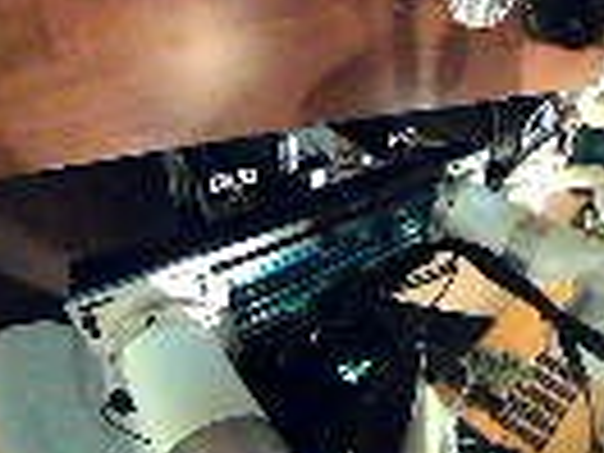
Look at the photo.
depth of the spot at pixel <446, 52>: 10.7 inches
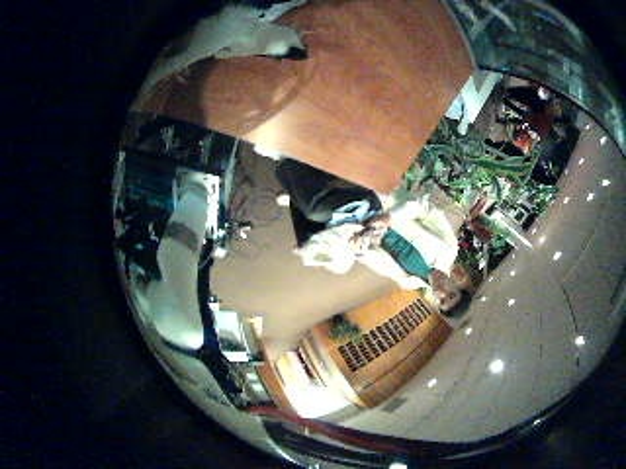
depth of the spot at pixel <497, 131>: 84.3 inches
